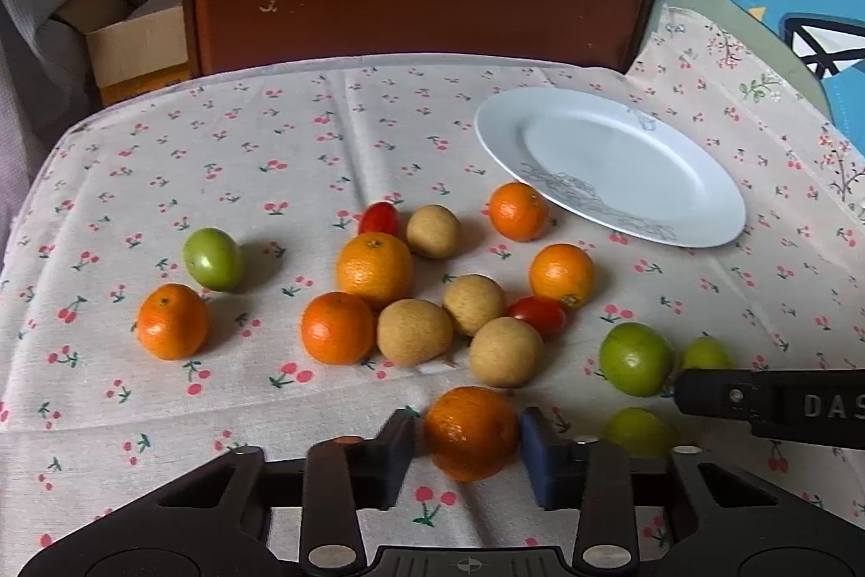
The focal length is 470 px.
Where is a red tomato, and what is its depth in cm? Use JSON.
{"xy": [541, 313], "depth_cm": 20.0}
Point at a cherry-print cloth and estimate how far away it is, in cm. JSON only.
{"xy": [831, 277], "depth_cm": 28.1}
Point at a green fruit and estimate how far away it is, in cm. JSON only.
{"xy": [635, 356], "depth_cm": 18.0}
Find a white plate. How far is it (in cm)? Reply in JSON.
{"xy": [611, 163], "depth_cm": 31.6}
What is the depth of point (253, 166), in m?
0.266
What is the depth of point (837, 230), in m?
0.291
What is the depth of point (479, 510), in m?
0.152
